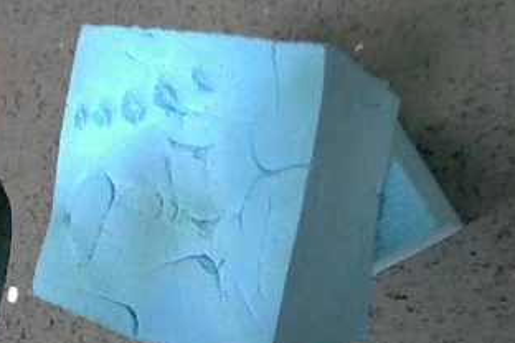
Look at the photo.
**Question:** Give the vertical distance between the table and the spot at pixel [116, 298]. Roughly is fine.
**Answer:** 123mm

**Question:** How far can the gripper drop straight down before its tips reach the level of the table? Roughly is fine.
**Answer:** 138mm

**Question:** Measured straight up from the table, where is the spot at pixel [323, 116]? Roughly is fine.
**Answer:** 119mm

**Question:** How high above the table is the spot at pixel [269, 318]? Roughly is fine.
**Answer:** 122mm

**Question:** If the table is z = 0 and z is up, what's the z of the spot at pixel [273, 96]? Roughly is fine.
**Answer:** 122mm

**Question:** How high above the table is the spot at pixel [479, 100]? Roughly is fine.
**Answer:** 0mm

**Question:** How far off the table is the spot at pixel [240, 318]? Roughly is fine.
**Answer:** 123mm

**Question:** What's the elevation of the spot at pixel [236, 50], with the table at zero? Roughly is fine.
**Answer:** 122mm

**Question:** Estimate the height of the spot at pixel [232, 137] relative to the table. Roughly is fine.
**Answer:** 122mm

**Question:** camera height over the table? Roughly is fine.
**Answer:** 236mm

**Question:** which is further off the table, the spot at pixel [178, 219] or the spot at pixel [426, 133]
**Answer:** the spot at pixel [178, 219]

